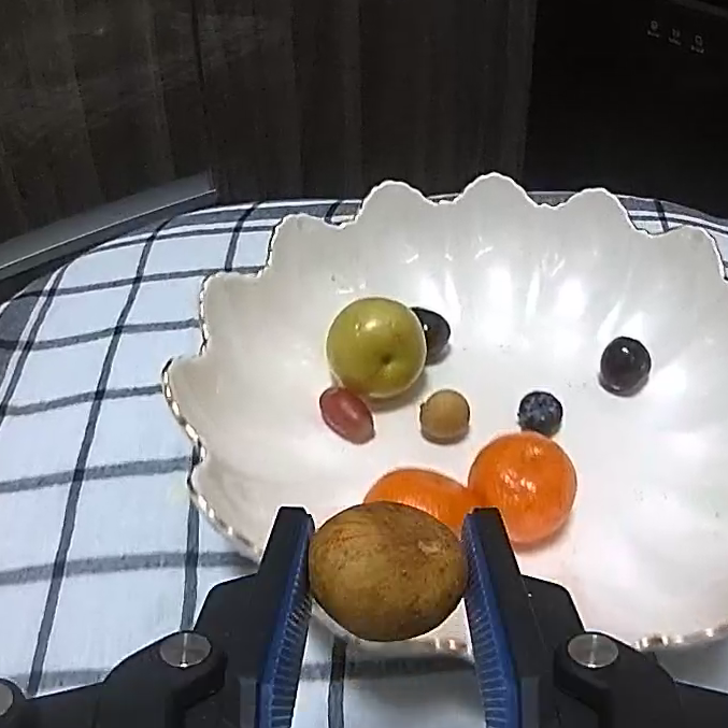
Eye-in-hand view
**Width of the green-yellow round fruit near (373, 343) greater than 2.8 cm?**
yes

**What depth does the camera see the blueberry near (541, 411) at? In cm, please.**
30.3 cm

